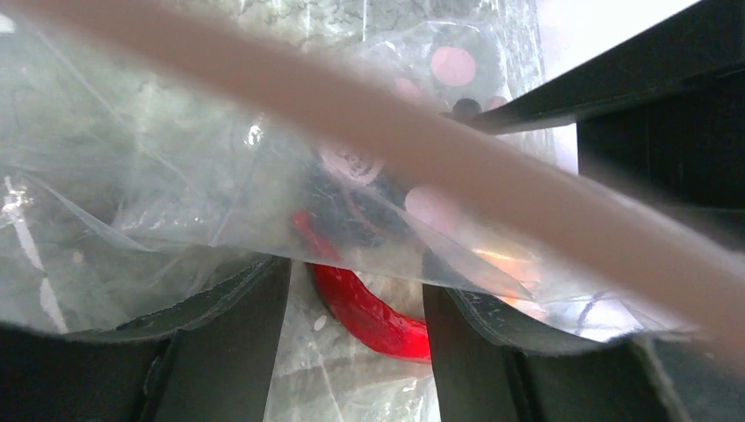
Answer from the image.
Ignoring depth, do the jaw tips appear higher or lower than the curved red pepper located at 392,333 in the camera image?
Higher.
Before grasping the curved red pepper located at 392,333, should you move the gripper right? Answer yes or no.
Yes.
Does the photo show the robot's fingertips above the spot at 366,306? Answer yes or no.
Yes.
